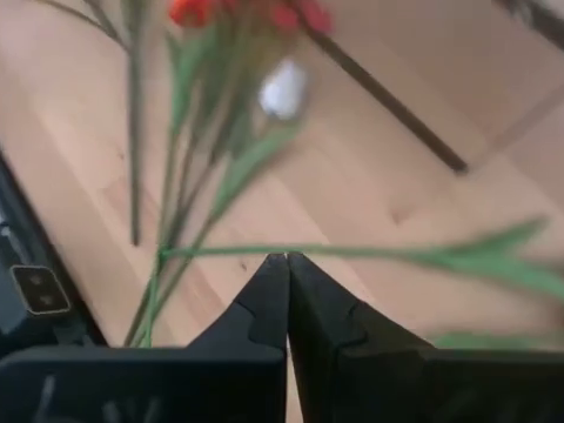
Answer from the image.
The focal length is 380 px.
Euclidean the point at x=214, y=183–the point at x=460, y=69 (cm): 21.3
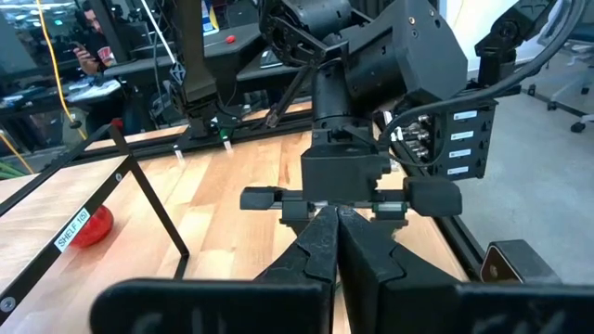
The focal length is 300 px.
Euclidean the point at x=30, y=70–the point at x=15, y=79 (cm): 17.3
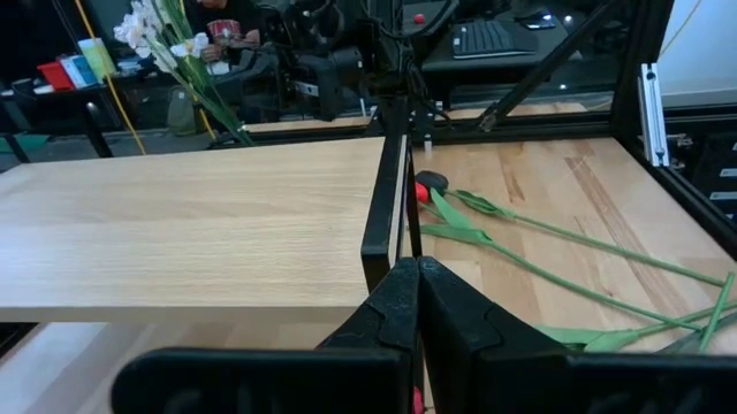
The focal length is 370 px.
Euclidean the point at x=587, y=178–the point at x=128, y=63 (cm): 245.1
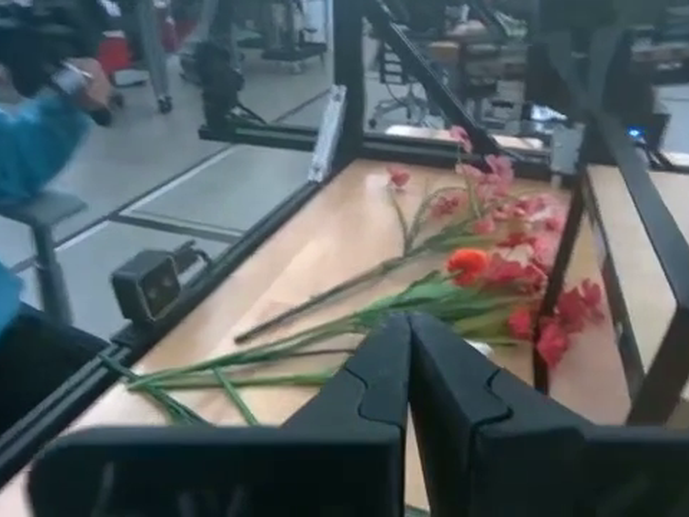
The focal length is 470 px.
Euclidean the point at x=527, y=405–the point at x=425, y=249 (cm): 41.1
